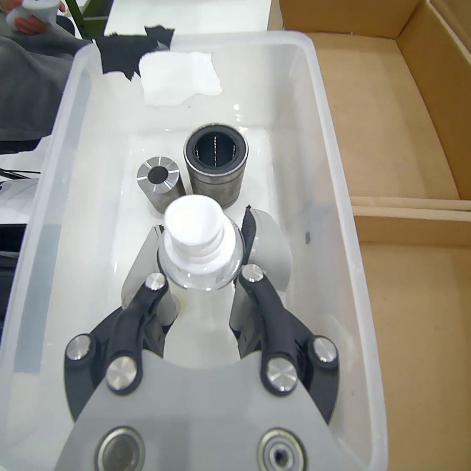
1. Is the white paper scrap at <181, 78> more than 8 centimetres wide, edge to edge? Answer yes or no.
no
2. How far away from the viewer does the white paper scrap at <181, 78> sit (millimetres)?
197
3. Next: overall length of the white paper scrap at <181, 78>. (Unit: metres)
0.071
